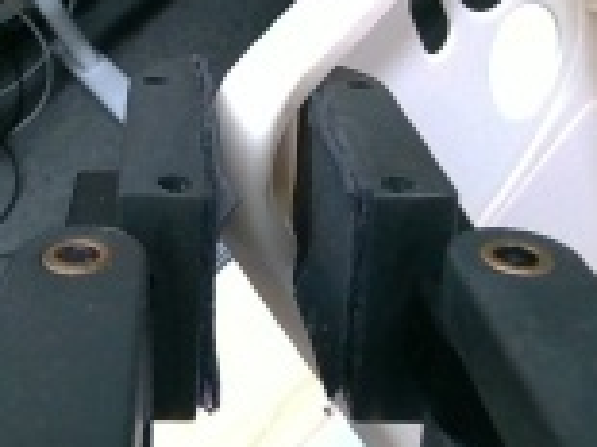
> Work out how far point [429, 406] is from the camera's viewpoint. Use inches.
It's about 3.4 in away.
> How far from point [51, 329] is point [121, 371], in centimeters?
0.8 cm
